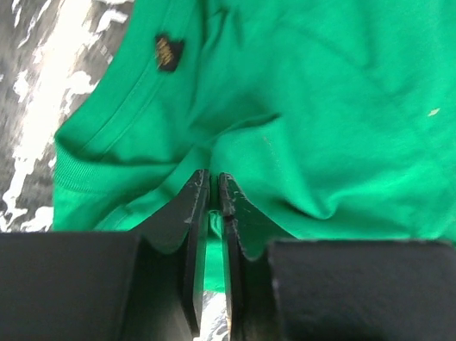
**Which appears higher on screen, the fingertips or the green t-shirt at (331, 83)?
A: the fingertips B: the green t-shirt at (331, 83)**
B

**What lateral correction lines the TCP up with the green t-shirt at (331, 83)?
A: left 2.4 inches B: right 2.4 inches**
B

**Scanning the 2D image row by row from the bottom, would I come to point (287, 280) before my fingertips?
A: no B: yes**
B

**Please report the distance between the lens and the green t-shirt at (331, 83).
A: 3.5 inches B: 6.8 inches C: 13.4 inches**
B

